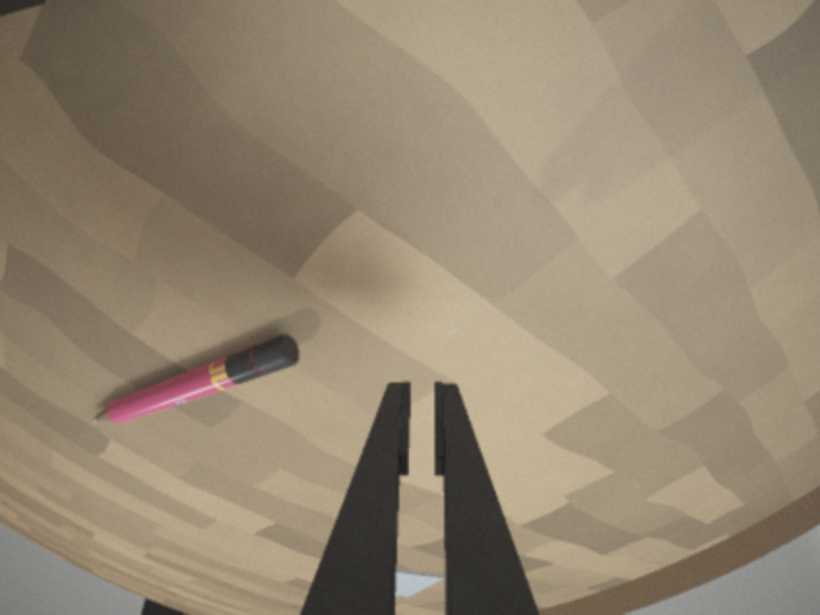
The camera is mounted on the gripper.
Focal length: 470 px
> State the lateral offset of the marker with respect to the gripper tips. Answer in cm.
left 7.9 centimeters
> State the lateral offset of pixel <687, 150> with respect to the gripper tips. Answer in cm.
right 7.4 centimeters
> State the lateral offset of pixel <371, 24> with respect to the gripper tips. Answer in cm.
left 1.2 centimeters
